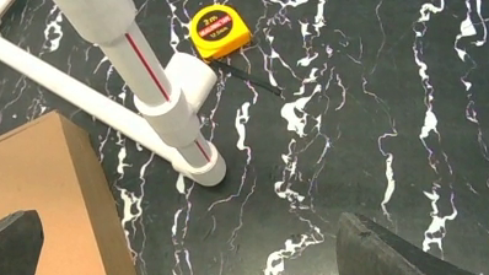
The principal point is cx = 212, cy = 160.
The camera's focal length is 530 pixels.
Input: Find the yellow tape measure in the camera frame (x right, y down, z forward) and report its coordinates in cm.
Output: [0.9, -13.6, 56.7]
